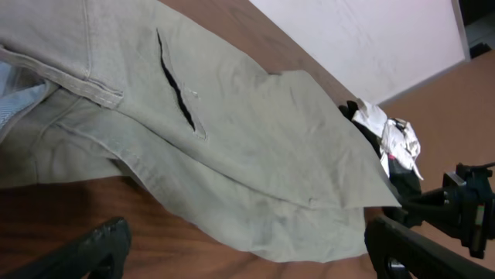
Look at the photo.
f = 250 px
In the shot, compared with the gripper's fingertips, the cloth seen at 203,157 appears higher.
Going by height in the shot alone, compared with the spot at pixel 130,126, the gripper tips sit lower.
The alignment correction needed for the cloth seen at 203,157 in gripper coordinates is 43 mm to the left and 49 mm down.
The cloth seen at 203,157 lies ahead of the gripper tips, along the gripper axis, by 138 mm.
